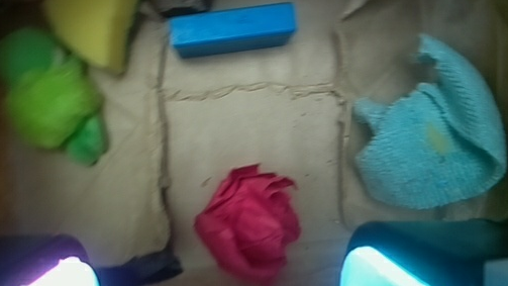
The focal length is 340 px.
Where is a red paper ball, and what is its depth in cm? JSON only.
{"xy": [249, 222], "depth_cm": 14.6}
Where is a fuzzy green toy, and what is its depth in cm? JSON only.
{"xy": [52, 96], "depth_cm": 15.8}
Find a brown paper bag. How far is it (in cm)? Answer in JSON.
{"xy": [404, 12], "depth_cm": 17.2}
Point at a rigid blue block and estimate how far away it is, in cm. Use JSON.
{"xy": [232, 28], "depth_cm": 15.6}
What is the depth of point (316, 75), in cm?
18.3
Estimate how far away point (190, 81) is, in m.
0.186
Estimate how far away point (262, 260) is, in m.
0.144
